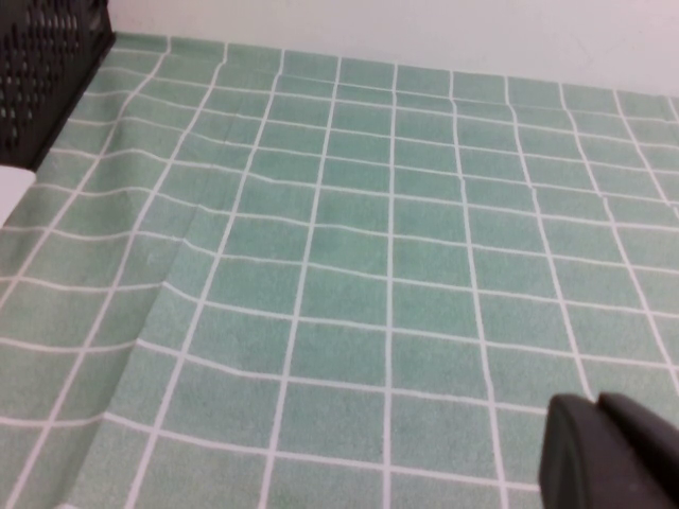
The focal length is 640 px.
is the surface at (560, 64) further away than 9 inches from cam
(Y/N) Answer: Y
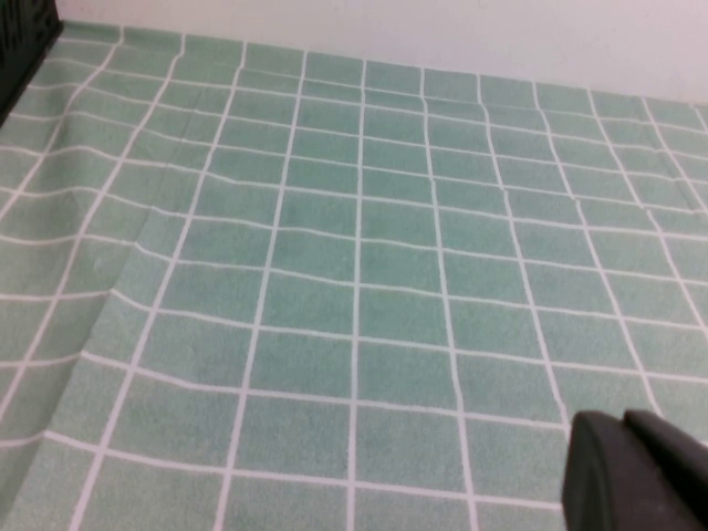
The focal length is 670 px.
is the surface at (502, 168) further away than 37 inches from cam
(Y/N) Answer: N
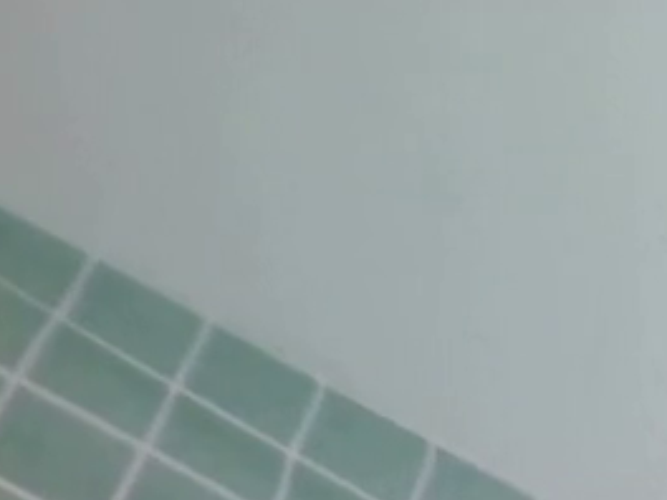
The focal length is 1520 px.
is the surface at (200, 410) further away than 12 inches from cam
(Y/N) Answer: Y
